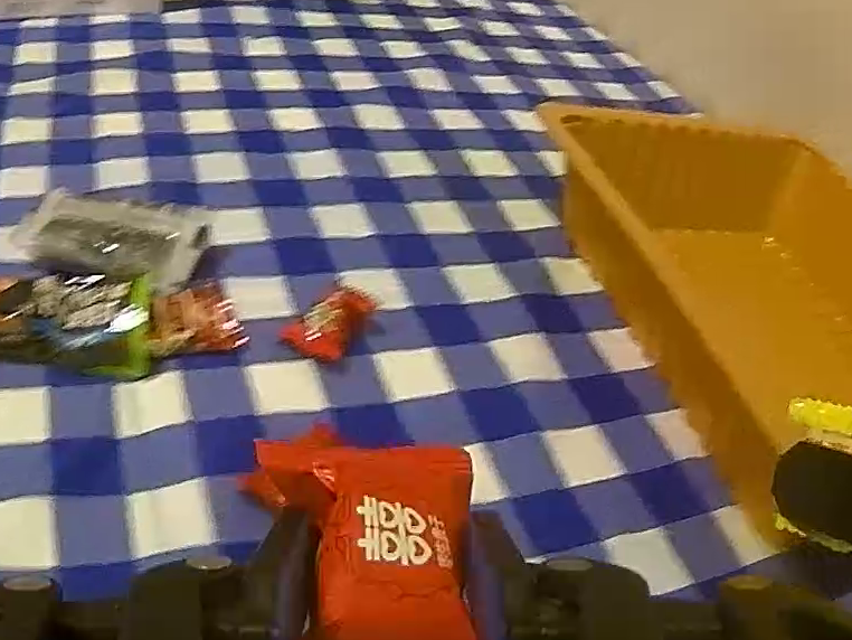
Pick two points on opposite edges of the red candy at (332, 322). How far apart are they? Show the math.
True span ≈ 3.6 cm
Endpoints: (303, 353), (362, 293)
Span in pixels = √((362 − 303)² + (353 − 293)²) = 84 px
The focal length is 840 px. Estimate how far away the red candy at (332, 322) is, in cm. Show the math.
Distance = focal length × true span ÷ span in pixels = 840 × 3.6 ÷ 84 = 36.0 cm
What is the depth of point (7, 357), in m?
0.313
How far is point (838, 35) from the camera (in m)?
0.505
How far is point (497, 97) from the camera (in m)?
0.582
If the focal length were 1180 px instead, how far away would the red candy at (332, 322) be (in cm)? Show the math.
Distance = focal length × true span ÷ span in pixels = 1180 × 3.6 ÷ 84 = 50.6 cm
